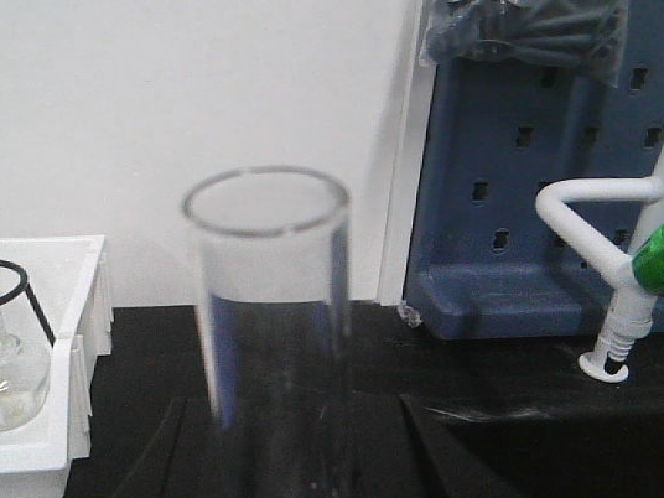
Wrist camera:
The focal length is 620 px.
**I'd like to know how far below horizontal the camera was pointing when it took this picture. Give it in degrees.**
26

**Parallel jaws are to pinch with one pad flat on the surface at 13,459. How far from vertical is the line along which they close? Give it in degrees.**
45

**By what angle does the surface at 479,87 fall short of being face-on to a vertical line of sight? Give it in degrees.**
90

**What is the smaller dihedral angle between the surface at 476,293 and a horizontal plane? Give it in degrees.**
2

